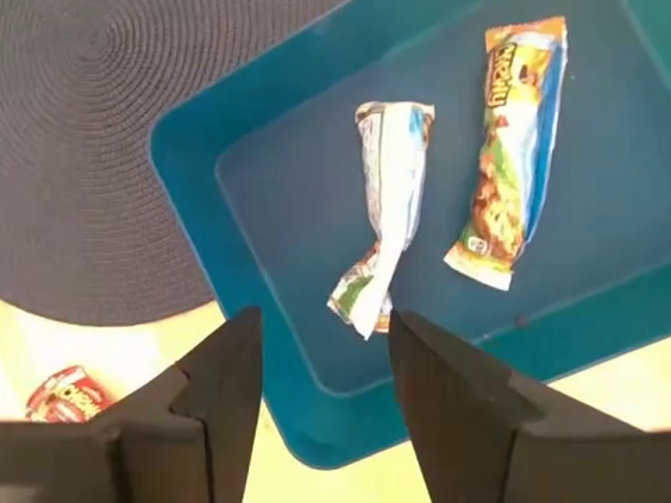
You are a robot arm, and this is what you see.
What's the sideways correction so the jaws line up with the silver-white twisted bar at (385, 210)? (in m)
Right: 0.042 m.

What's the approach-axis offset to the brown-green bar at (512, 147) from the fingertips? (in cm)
12.2 cm.

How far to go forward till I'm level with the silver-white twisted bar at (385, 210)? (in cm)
12.5 cm.

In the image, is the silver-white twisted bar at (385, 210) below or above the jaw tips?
Above.

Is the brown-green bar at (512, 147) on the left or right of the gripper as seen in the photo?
Right.

